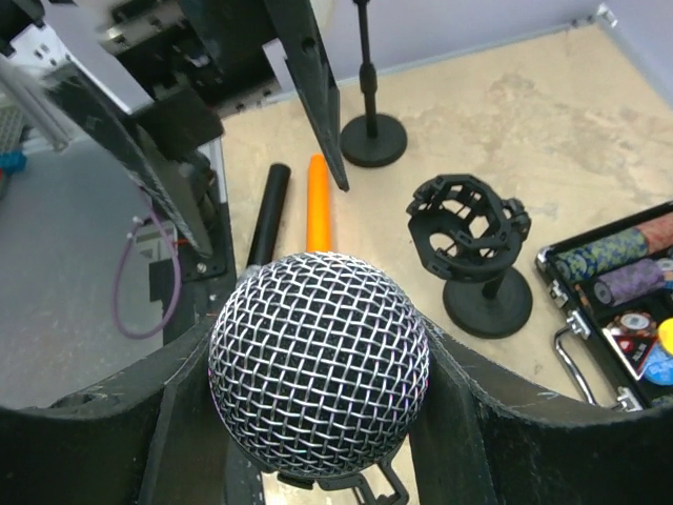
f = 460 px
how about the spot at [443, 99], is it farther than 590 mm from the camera yes
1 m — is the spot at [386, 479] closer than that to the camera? yes
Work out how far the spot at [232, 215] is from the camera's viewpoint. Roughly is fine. It's roughly 71 cm from the lens.
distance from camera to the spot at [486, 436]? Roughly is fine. Roughly 7 cm.
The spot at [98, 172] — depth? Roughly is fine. That's 79 cm.
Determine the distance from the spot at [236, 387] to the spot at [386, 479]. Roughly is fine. approx 47 cm
